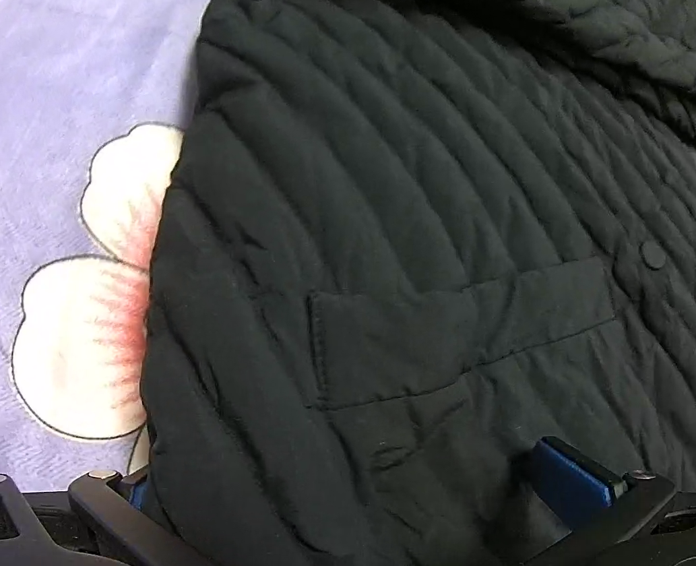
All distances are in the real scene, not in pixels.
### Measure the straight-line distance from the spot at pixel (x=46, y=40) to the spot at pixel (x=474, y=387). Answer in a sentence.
That's roughly 0.259 metres.

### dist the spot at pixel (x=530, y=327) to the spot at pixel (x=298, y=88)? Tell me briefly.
Straight line: 0.127 metres.

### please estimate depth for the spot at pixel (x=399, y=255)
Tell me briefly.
Estimated at 0.175 metres.

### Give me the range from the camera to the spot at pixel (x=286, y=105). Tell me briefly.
Approximately 0.180 metres.

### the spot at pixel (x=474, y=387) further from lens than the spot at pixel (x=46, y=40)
No

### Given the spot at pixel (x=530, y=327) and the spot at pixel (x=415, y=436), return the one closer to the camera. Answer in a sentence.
The closer one is the spot at pixel (x=415, y=436).

